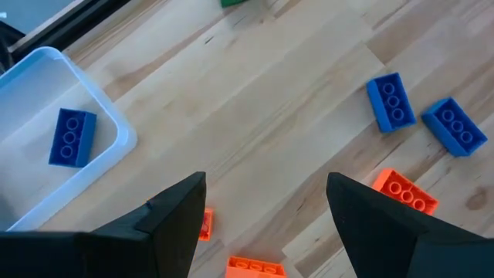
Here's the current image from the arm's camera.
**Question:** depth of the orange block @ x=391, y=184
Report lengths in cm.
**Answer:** Roughly 28.4 cm.

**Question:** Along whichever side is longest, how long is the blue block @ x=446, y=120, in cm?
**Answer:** Roughly 6.8 cm.

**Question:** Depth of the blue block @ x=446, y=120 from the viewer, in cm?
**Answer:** Roughly 28.8 cm.

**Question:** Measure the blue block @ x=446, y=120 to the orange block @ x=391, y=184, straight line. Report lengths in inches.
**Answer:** Roughly 3.9 in.

